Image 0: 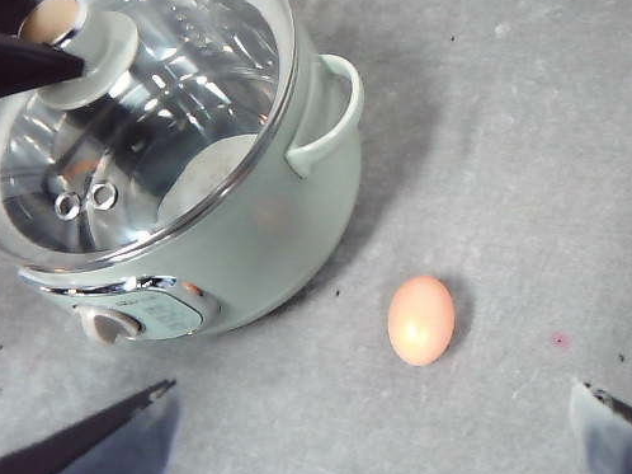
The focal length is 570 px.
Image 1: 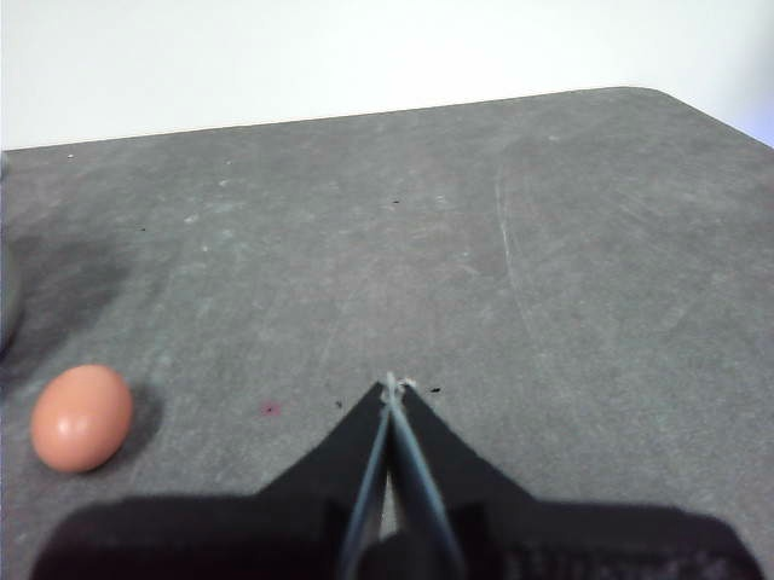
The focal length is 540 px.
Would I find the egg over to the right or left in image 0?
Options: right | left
right
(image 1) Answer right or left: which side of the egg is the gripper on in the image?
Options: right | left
right
